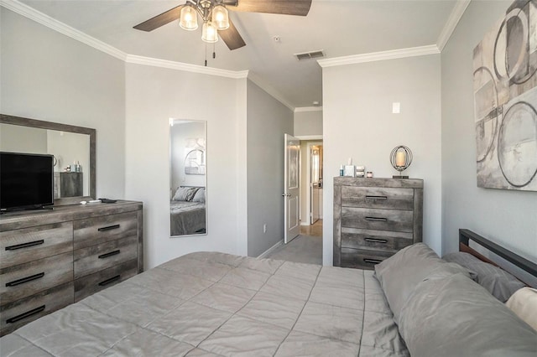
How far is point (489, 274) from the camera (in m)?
1.122
